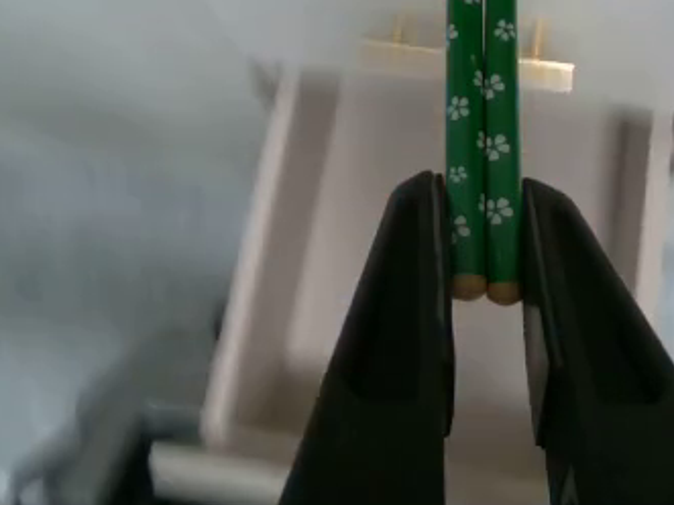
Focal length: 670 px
Operator: What depth would a depth sensor at the camera report for the point at (x=554, y=129)? (in cm)
Robot: About 64.7 cm
Operator: Please tell me the depth of the point at (x=654, y=159) as seen from the camera. (in cm)
Robot: About 50.5 cm
Operator: camera distance: the point at (x=58, y=9) less than the point at (x=552, y=137)? Answer yes or no.
Robot: Yes
Operator: Estimate the distance between the camera and the point at (x=605, y=5). (in cm)
Robot: About 34.4 cm
Operator: Tell me how far into the scene the point at (x=646, y=66) sits, measured from the camera. (in cm)
Robot: About 40.2 cm
Operator: Quick one: depth of the point at (x=357, y=110)? (in cm)
Robot: About 67.9 cm
